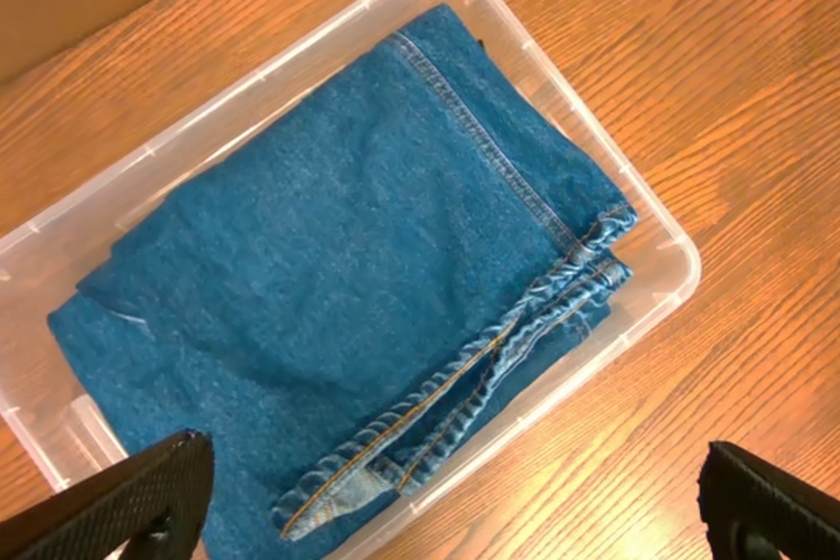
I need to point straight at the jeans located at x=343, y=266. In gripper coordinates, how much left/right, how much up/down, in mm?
left 70mm; down 60mm

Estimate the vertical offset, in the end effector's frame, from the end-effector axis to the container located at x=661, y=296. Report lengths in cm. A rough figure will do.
down 8cm

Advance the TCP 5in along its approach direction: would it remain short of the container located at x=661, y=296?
yep

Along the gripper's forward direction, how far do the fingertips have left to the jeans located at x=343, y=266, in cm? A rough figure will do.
about 22cm

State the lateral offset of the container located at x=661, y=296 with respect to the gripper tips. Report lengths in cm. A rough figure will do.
right 13cm

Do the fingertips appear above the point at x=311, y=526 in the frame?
yep

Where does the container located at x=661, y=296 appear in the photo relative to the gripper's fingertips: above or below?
above

